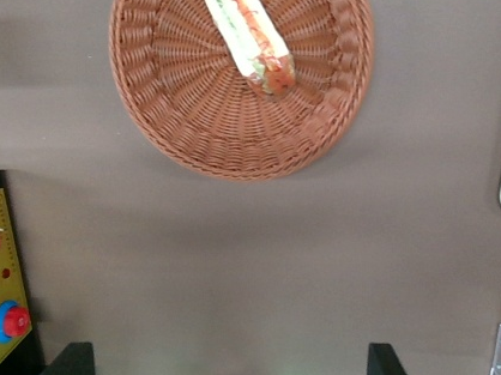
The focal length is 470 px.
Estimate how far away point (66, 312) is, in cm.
71.5
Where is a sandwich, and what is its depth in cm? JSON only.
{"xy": [246, 24], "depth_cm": 46.0}
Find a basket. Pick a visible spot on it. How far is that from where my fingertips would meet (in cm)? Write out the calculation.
Where the fingertips would meet: at (234, 350), depth ≈ 16.3 cm
Basket: at (170, 88), depth ≈ 57.4 cm
Forward = object depth − fingertip depth = 57.4 − 16.3 = 41.1 cm
Right of the fingertips ≈ -11.0 cm
Down from the fingertips ≈ -19.3 cm
Straight-line distance = √(forward² + right² + down²) = √(41.1² + (-11.0)² + (-19.3)²) = 46.7 cm
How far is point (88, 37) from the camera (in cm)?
57.0
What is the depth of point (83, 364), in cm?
14.1
